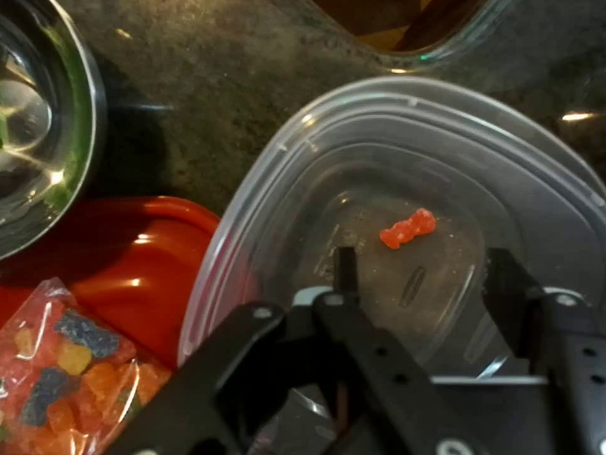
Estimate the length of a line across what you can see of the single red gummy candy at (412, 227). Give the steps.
True span ≈ 3.0 cm
Edges: (385, 244), (433, 215)
Span in the image = sqrt((433 - 385)^2 + (244 - 215)^2) = 56 px
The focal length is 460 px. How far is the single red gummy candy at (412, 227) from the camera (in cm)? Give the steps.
Depth = focal length * true span / span in the image = 460 * 3.0 / 56 = 24.6 cm
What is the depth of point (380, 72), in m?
0.238
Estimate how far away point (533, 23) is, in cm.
24.2
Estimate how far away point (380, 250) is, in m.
0.251
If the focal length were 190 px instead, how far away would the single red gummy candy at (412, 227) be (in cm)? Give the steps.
Depth = focal length * true span / span in the image = 190 * 3.0 / 56 = 10.2 cm
